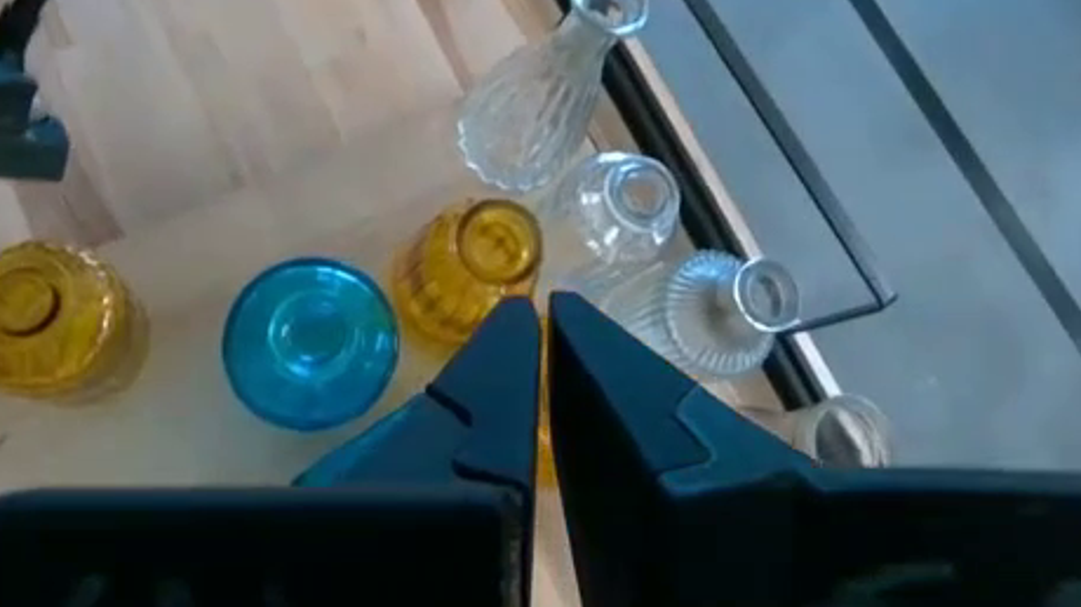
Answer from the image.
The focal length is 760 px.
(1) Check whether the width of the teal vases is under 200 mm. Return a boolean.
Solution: True
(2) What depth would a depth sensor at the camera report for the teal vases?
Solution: 293 mm
